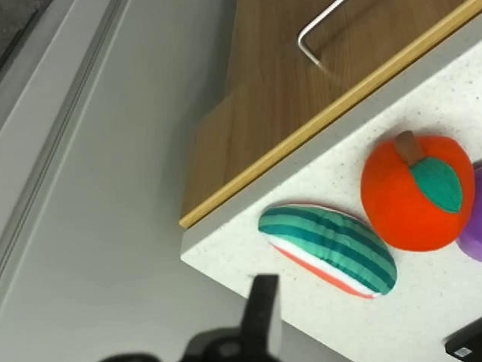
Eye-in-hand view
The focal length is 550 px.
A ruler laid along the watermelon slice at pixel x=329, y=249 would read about 0.121 m.
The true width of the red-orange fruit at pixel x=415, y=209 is 0.076 m.
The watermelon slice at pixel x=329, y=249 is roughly 0.056 m across.
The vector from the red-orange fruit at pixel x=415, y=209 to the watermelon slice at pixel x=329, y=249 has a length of 0.101 m.
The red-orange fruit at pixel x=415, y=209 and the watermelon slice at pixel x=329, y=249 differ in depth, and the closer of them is the red-orange fruit.
